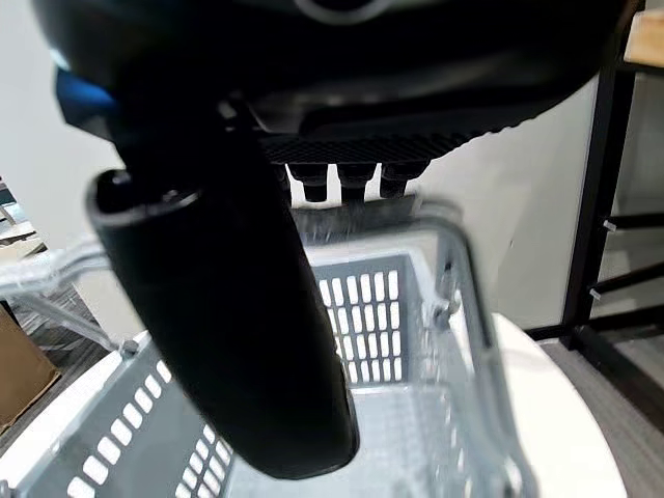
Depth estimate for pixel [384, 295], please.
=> 32.4 centimeters
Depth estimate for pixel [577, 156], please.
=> 68.8 centimeters
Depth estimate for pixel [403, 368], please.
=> 38.2 centimeters
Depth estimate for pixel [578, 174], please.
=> 70.6 centimeters
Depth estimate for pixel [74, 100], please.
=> 5.6 centimeters
